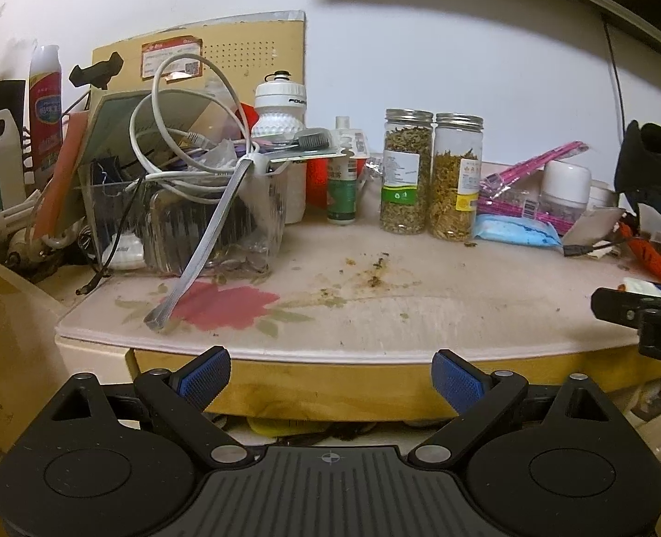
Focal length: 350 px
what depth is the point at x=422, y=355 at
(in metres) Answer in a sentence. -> From where the picture was taken, the point at x=422, y=355 is about 0.193 metres away.
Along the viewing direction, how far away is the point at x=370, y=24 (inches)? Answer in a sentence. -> The point at x=370, y=24 is at a depth of 18.2 inches.
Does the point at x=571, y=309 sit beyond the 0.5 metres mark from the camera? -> No.
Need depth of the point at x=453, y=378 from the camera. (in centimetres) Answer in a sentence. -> The range from the camera to the point at x=453, y=378 is 11.6 centimetres.
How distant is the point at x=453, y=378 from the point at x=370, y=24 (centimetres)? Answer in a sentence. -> Going straight from the point at x=370, y=24 to the point at x=453, y=378 covers 56.2 centimetres.
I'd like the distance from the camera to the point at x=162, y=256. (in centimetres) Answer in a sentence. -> The estimated depth of the point at x=162, y=256 from the camera is 27.1 centimetres.
